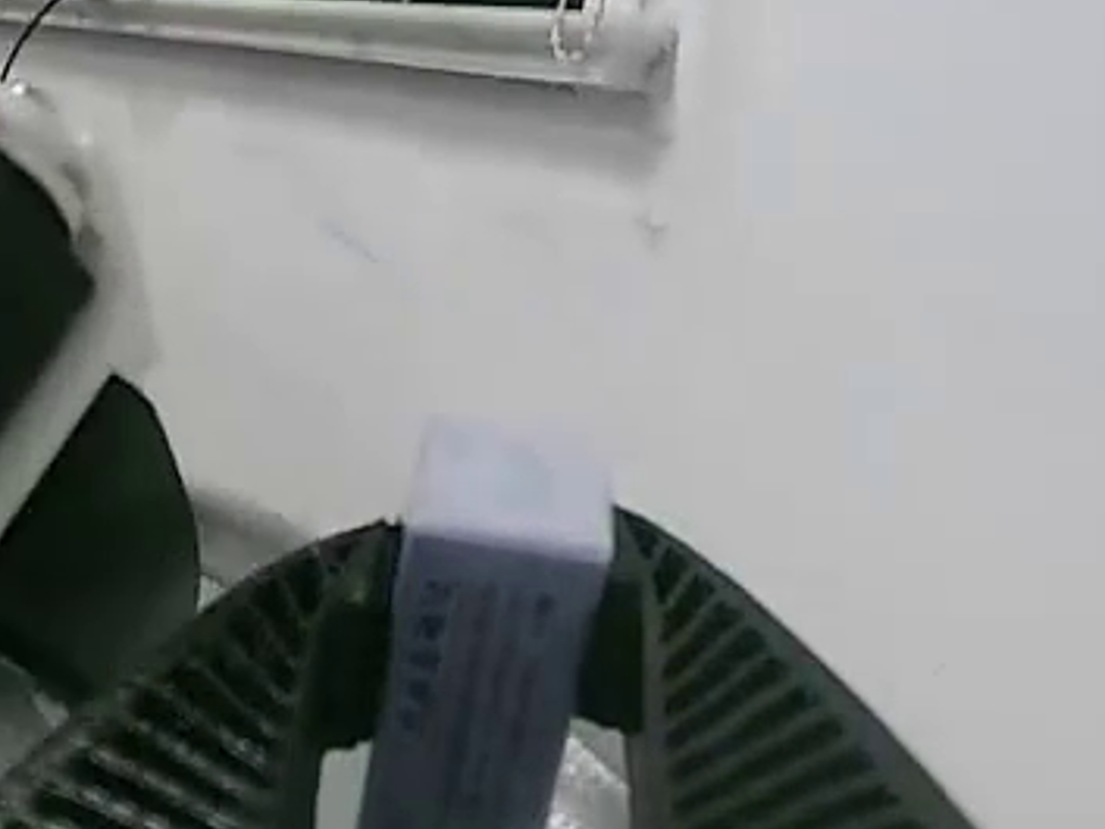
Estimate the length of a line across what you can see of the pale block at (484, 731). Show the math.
Real size ≈ 1.6 cm
Endpoints: (381, 715), (563, 745)
Apparent size = √((563 - 381)² + (745 - 715)²) = 184 px
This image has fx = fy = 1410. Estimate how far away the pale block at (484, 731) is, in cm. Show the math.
Depth = focal length · real size / apparent size = 1410 · 1.6 / 184 = 12.3 cm
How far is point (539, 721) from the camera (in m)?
0.122
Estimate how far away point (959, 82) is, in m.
0.509
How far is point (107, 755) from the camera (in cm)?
9.1
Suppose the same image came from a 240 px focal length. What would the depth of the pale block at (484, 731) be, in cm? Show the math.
Depth = focal length · real size / apparent size = 240 · 1.6 / 184 = 2.1 cm
